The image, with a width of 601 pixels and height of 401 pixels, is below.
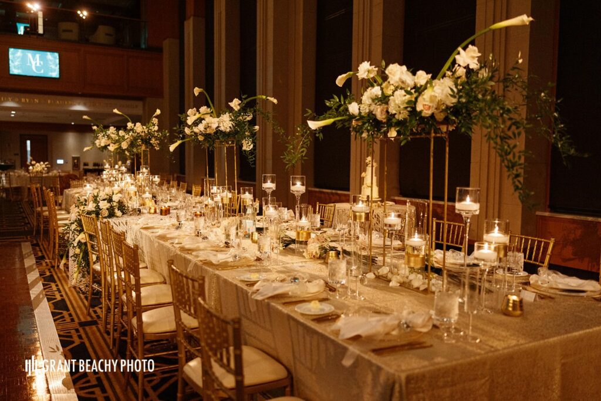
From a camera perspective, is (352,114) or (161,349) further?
(161,349)

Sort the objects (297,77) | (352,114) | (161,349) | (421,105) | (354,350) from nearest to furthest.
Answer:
(354,350) → (421,105) → (352,114) → (161,349) → (297,77)

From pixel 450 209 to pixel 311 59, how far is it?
4.17m

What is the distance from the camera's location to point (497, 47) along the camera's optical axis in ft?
16.5

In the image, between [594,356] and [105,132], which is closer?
[594,356]

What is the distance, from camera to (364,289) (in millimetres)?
2484

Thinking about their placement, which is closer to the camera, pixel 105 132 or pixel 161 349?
pixel 161 349

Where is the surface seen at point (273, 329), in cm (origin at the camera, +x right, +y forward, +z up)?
(-12, 228, -59)

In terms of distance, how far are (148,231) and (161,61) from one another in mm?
11077

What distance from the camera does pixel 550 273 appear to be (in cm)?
262

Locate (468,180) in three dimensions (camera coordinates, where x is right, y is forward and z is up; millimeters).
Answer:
(2011, 5988, 239)

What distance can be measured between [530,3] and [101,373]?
4.89 m

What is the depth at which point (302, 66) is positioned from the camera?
866cm

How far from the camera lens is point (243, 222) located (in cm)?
394

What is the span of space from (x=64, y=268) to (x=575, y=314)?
20.0 feet

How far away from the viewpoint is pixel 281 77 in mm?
8812

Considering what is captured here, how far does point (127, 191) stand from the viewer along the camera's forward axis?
594cm

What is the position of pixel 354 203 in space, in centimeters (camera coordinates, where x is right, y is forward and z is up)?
(32, 297, -2)

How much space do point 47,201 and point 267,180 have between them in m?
4.24

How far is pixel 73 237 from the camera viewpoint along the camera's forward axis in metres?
5.27

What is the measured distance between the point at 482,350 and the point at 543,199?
12.8 ft

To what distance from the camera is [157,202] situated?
647 cm

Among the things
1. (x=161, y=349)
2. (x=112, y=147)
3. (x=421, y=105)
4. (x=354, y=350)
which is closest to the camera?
(x=354, y=350)
